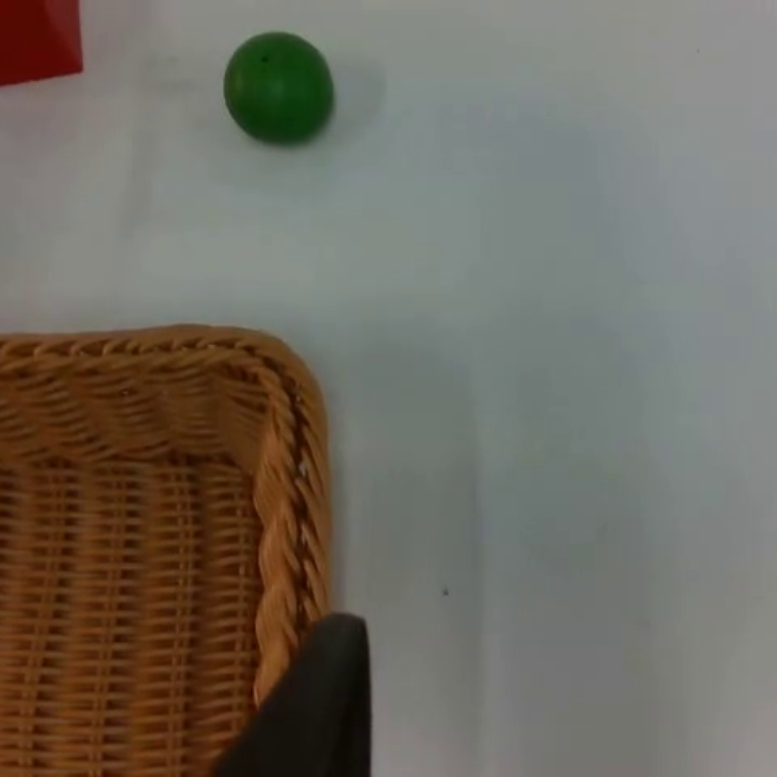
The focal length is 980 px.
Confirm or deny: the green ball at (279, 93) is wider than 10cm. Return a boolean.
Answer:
False
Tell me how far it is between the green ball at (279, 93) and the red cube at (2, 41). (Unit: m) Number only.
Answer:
0.122
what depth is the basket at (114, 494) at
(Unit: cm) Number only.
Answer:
37.2
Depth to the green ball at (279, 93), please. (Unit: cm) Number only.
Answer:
40.0
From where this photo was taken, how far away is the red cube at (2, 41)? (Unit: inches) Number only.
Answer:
16.4
